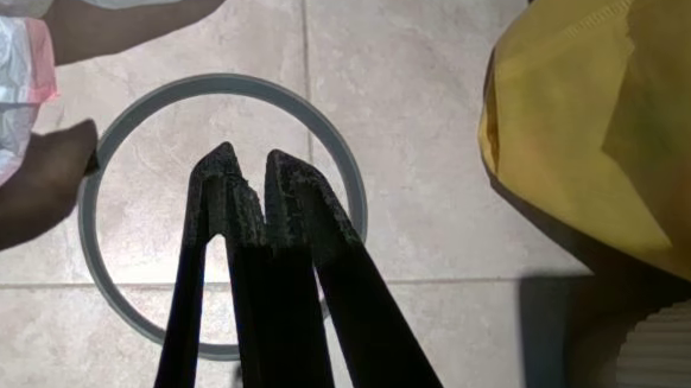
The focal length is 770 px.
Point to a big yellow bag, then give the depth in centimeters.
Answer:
(663, 70), 48.7 centimeters

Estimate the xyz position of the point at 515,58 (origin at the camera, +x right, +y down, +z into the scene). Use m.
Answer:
(0.127, -0.104, 0.620)

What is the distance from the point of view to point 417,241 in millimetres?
652

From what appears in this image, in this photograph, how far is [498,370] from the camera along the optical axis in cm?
64.8

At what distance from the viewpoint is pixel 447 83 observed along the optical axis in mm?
683

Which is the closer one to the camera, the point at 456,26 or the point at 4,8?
the point at 4,8

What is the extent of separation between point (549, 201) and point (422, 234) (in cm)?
10.1

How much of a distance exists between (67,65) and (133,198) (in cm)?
13.4

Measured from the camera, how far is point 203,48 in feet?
2.122

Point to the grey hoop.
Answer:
(223, 82)

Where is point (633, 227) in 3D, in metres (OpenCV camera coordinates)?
(0.196, 0.023, 0.576)

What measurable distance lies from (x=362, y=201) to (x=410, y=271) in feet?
0.227

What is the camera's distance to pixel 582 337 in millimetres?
668

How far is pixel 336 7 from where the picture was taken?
677mm

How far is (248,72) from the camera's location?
0.648 meters

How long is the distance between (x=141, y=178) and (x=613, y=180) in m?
0.351

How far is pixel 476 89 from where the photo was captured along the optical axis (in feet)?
2.254

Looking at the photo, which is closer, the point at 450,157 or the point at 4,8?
the point at 4,8
